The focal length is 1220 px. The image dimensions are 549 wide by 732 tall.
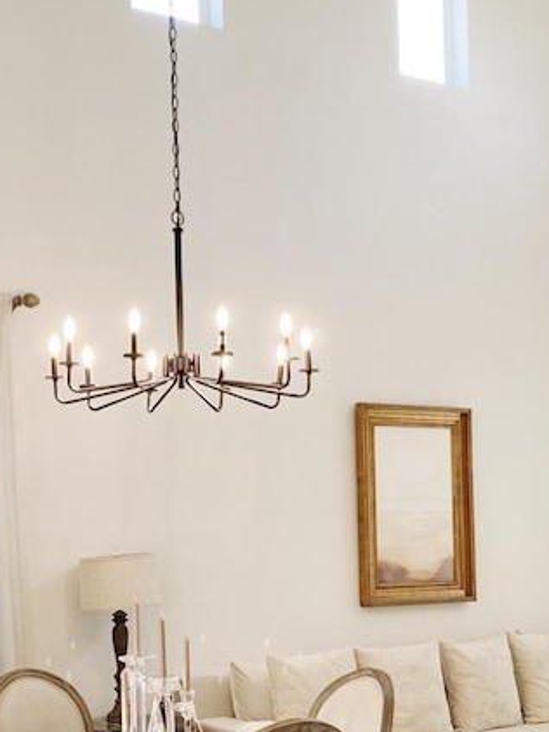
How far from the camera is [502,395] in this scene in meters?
7.25

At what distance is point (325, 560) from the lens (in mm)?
6254

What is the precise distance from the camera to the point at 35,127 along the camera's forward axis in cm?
566

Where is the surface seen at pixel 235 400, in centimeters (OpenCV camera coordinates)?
(-19, 17, 608)

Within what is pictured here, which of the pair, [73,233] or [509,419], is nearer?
[73,233]

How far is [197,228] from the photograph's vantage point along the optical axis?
6.08m

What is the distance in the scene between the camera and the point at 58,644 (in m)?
5.30

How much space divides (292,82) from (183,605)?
9.13ft

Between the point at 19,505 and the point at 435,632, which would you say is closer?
the point at 19,505

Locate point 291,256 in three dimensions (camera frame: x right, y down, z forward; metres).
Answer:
(0.08, -0.55, 6.40)

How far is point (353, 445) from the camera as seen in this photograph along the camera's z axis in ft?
21.3

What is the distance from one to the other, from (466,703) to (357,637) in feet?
2.11

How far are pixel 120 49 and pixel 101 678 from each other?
298cm

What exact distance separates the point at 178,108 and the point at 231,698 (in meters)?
2.86

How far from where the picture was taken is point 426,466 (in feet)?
22.1

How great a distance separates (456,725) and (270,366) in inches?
81.1

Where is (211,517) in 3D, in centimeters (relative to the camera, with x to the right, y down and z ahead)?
(-31, 73, 588)

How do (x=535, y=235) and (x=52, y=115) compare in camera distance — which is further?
(x=535, y=235)

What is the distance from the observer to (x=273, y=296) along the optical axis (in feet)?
20.6

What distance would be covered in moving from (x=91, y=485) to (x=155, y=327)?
2.75 feet

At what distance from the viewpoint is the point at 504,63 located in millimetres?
7611
